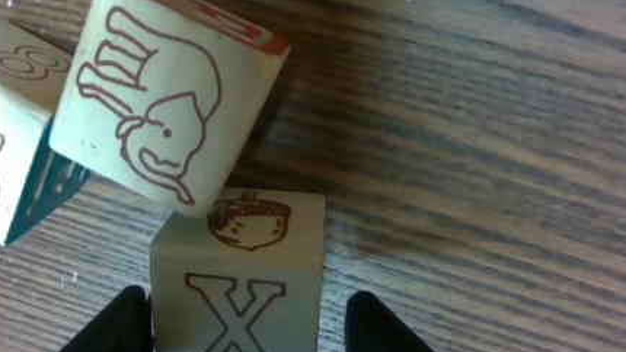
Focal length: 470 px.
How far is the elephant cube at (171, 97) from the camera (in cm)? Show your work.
Real span ≈ 3.0 cm
Endpoints: (77, 51), (248, 134)
Span in pixels = √((248 - 77)² + (134 - 51)²) = 190 px
Distance from the camera = focal length · real span / span in pixels = 470 · 3.0 / 190 = 7.4 cm
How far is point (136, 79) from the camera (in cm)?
7.3
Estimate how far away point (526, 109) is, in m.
0.10
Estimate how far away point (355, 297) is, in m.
0.09
